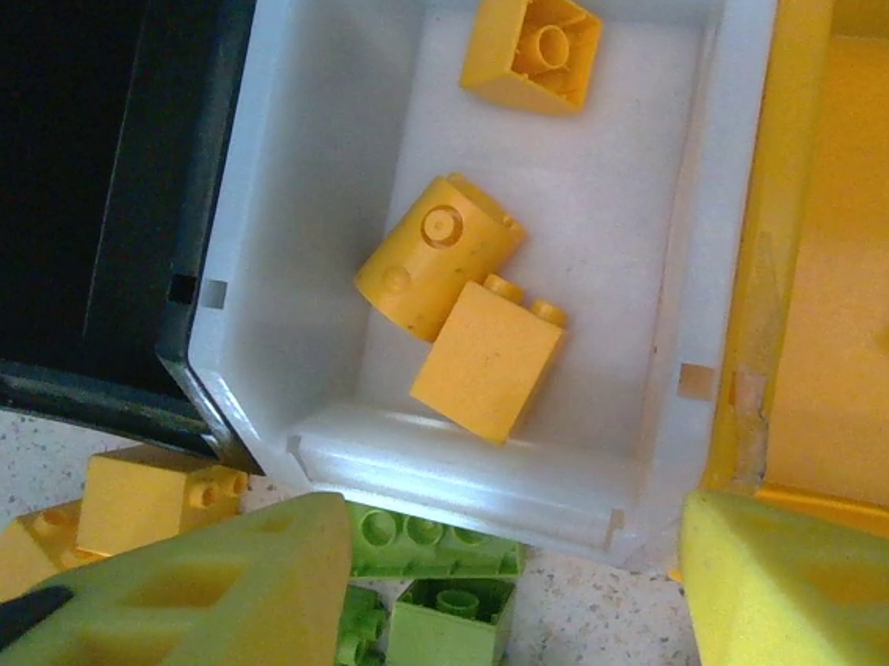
<question>From the yellow container at (869, 228) to the white container at (624, 191): what is the 3D move in camera-relative left/right, up/down and forward/back? Give it in cm. Positive means right and down and forward.</question>
<answer>(-7.3, -1.4, +1.6)</answer>
<question>the spot where the yellow container at (869, 228) is: what camera-relative move (left/right, up/down, forward/back) gets the yellow lego at (535, 39) there? Give it in cm. Positive means right and down and forward.</question>
<answer>(+10.3, +5.8, -0.1)</answer>
